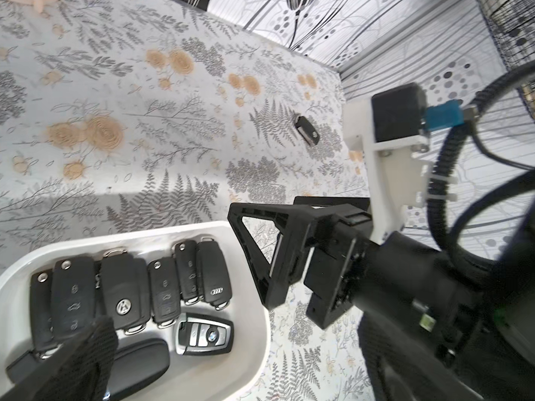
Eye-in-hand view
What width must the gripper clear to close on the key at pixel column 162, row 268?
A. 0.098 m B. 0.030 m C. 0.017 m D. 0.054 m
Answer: B. 0.030 m
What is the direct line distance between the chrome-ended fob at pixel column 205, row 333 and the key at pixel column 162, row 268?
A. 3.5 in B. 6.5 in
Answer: A. 3.5 in
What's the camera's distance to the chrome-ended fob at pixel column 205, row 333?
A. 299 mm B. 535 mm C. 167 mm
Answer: A. 299 mm
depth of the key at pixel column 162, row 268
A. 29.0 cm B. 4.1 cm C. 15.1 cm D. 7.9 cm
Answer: A. 29.0 cm
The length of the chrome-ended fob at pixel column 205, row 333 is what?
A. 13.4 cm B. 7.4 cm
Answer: B. 7.4 cm
